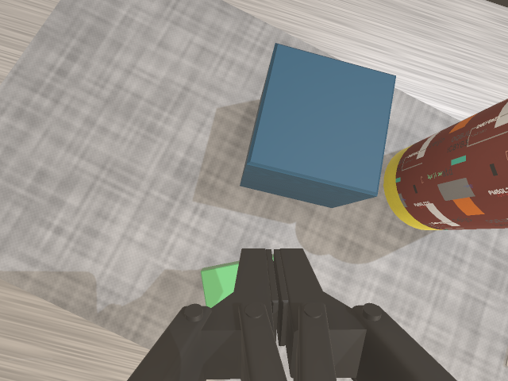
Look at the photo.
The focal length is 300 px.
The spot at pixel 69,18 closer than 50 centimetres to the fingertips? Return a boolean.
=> True
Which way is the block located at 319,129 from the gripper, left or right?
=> right
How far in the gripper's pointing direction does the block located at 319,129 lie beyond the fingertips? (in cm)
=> The block located at 319,129: 4.8 centimetres.
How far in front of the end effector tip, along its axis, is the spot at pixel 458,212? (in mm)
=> 42 millimetres.
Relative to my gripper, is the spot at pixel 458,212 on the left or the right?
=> I'm going with right.
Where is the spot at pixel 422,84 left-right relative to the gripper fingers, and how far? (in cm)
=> 12.0 centimetres to the right, roughly.
